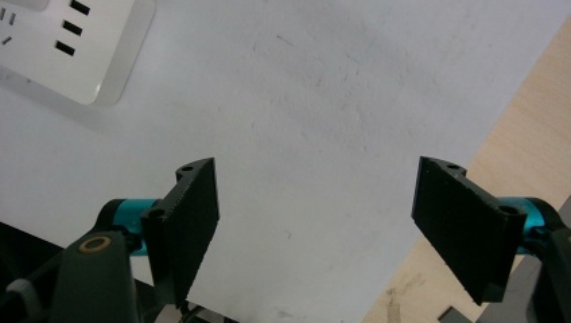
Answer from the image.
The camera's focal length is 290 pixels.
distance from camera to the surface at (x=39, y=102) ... 0.223 metres.
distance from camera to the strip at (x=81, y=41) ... 0.187 metres.
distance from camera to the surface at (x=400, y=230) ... 0.251 metres.
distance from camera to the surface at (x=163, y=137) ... 0.231 metres.
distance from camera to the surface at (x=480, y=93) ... 0.229 metres.
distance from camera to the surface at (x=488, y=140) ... 0.243 metres.
